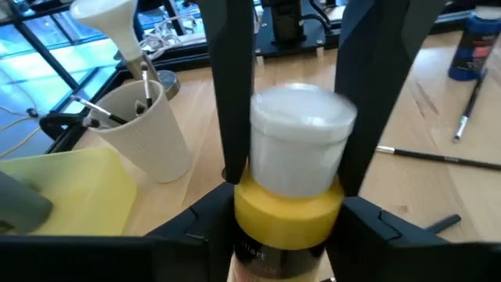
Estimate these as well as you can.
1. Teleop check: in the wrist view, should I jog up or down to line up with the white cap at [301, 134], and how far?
Up by 38 millimeters.
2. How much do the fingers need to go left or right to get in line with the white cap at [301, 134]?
Right by 1 millimeter.
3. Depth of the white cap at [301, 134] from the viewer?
Roughly 56 millimeters.
